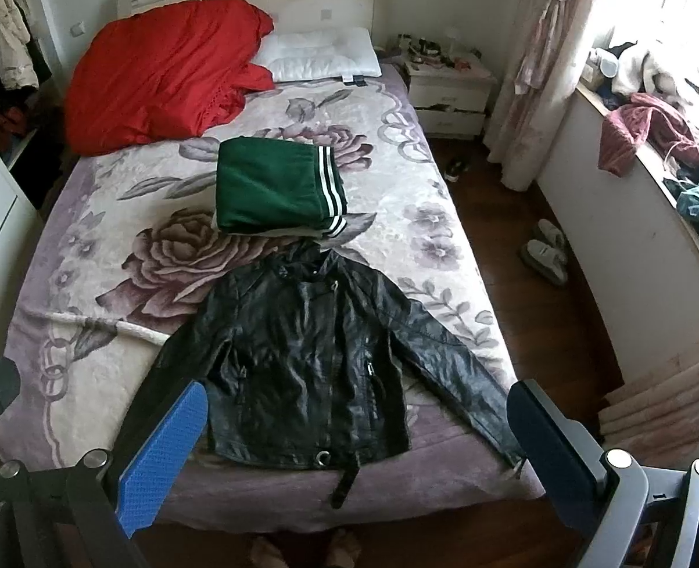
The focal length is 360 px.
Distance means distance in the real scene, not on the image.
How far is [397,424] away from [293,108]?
3.793ft

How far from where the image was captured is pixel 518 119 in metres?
1.517

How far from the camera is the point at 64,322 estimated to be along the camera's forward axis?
74.7 cm

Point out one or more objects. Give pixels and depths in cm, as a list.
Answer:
- black leather jacket (308,366): 74.7 cm
- white pillow (326,56): 134.6 cm
- red quilt (163,70): 97.6 cm

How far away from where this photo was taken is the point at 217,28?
41.64 inches

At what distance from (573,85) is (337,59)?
109.6 centimetres

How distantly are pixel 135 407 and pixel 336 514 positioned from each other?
50.3cm

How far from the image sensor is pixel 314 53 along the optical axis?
4.422 ft

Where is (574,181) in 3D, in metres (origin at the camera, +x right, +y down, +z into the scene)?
(1.073, -0.486, 1.395)

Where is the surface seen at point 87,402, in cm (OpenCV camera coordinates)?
(-63.9, 29.0, 65.4)

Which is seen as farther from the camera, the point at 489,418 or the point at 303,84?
the point at 303,84

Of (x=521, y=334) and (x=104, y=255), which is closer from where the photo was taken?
(x=104, y=255)

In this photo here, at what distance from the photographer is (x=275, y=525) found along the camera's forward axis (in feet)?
2.115

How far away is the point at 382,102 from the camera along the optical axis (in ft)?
4.269

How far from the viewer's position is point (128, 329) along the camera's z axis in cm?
74.6

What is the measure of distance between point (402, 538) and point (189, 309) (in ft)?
3.212

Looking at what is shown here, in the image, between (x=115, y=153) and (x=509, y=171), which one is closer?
(x=115, y=153)

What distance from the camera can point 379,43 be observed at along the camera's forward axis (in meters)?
1.582
